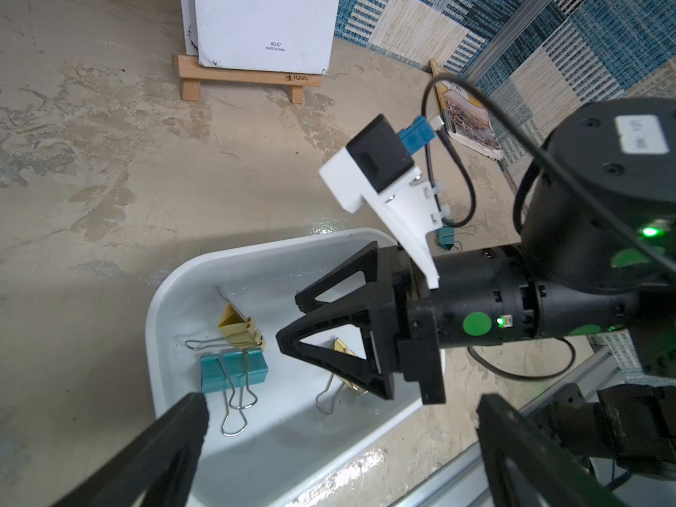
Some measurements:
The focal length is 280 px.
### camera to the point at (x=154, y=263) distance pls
26.7 centimeters.

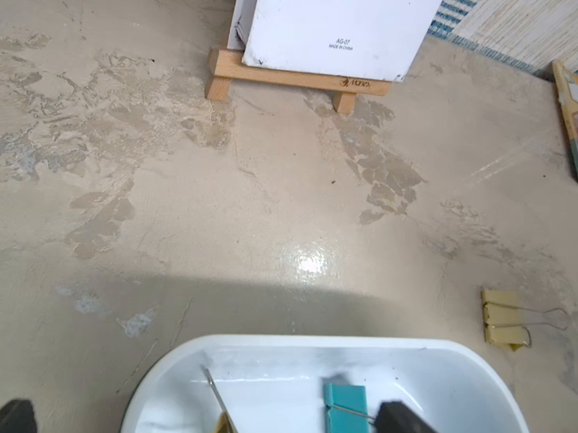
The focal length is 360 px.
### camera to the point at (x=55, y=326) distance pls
20.5 centimeters.

